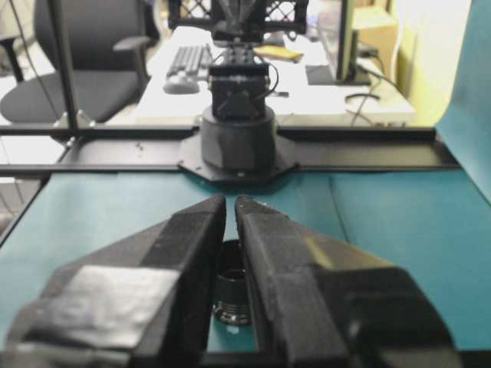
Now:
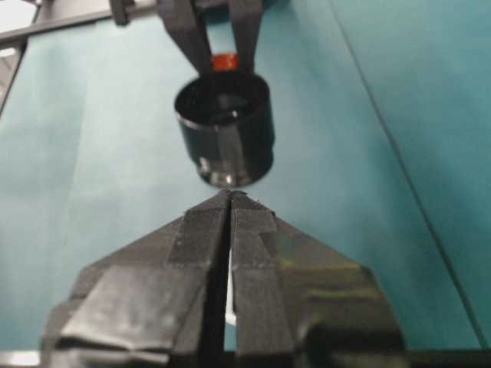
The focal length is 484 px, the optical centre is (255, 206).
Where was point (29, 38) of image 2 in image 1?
[52, 174]
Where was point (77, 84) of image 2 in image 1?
[86, 224]
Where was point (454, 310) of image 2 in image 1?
out of view
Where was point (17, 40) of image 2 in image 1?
[41, 173]
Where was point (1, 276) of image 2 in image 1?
out of view
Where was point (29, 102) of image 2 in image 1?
[37, 231]
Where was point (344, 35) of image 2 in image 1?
[343, 229]
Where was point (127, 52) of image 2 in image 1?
[141, 205]
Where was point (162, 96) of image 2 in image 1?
hidden
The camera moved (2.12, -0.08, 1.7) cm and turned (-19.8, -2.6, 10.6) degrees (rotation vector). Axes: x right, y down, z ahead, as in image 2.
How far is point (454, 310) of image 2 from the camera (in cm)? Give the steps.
Match in image 1: out of view, so can't triangulate
Depth by eye ≈ 36.2 cm
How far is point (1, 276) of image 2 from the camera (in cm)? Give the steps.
Match in image 1: out of view, so can't triangulate
Depth by eye ≈ 45.4 cm
